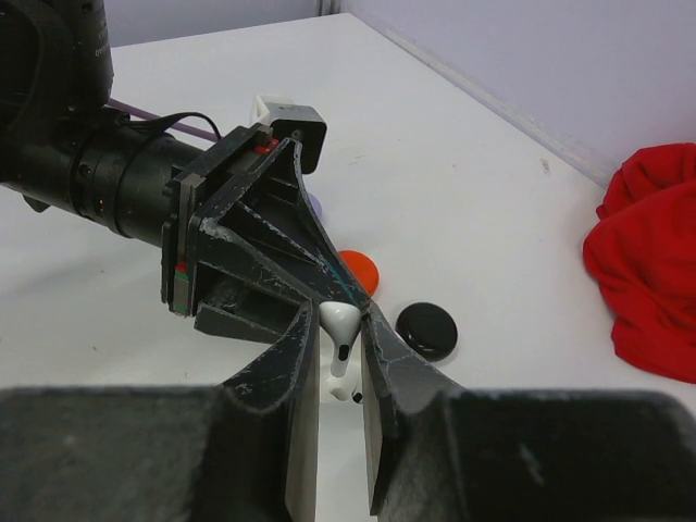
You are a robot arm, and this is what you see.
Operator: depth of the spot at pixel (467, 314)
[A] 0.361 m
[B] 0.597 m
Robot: A
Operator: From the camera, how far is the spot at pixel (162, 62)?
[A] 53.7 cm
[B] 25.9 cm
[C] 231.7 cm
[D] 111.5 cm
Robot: A
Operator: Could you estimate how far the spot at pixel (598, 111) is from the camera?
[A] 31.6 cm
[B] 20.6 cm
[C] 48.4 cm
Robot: C
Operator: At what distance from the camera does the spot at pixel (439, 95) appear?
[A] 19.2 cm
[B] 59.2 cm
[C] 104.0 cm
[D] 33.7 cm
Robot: B
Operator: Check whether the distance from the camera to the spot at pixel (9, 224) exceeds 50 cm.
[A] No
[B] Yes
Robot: A
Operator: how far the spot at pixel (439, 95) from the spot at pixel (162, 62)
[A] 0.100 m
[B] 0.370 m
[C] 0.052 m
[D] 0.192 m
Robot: B
